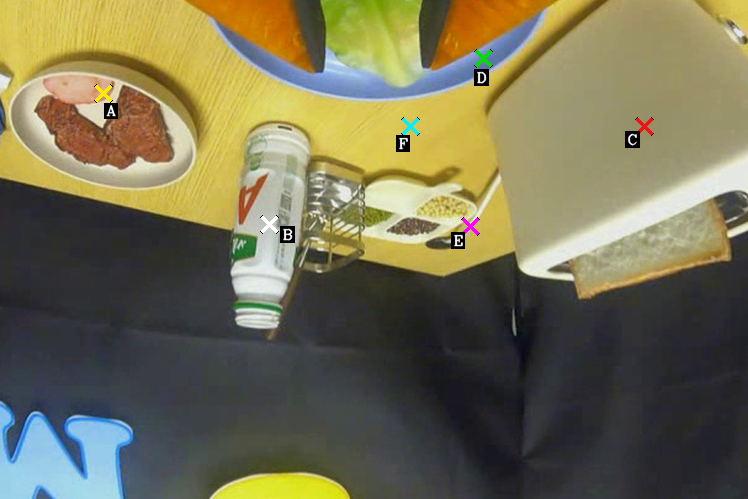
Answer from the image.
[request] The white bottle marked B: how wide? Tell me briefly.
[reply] It's about 5.8 cm across.
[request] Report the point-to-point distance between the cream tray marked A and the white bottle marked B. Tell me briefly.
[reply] Just about 21.0 cm.
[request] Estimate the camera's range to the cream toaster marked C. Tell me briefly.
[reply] Depth: 16.7 cm.
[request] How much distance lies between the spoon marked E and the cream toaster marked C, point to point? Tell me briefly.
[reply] Looks like 36.9 cm.
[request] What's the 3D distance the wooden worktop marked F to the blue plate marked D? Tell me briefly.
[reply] approx 12.6 cm
